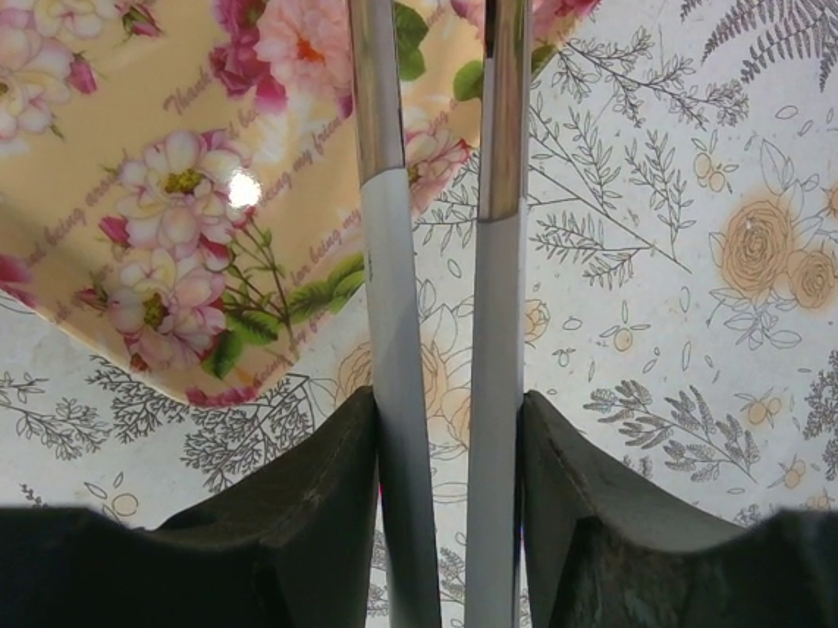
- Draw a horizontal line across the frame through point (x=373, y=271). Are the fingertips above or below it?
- below
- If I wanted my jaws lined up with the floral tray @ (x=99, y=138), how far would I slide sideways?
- 9.5 centimetres to the left
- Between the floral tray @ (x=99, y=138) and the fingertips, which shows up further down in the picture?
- the fingertips
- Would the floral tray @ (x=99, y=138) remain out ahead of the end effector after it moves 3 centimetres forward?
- yes
